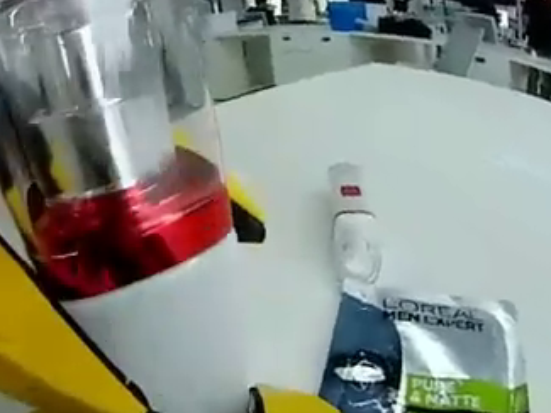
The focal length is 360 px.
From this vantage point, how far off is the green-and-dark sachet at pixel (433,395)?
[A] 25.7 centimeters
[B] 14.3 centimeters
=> [B]
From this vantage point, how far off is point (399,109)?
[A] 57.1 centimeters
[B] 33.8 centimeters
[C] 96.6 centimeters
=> [A]
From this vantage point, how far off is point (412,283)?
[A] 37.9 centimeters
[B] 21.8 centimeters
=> [B]
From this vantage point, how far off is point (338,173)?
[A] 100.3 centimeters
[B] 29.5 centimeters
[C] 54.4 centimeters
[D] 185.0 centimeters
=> [B]
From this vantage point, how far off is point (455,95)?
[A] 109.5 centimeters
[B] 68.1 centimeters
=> [B]
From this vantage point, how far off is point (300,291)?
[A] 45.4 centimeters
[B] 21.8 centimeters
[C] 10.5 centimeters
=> [B]
